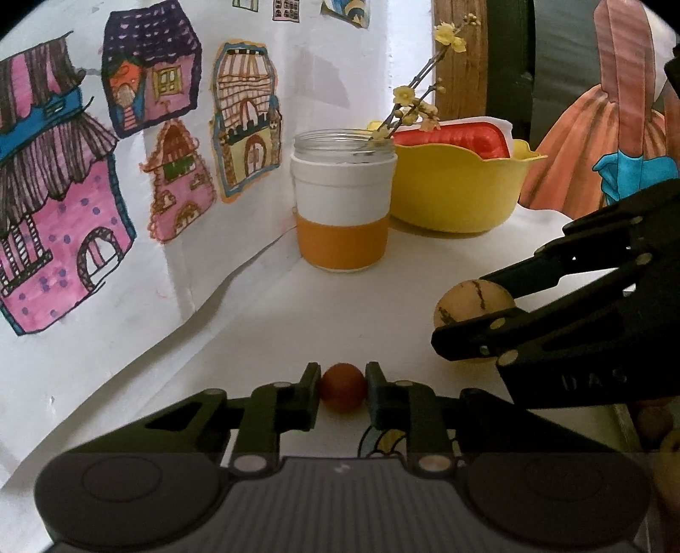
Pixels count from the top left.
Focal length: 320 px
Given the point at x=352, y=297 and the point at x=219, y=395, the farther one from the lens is the point at x=352, y=297.
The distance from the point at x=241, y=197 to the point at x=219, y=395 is 13.4 cm.
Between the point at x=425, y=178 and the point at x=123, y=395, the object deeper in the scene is the point at x=425, y=178.
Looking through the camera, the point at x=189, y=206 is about 14.5 cm away.
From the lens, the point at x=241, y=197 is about 18.8 cm away.
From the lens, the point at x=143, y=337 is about 13.2 cm away.
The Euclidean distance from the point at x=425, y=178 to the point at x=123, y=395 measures 27.9 cm.
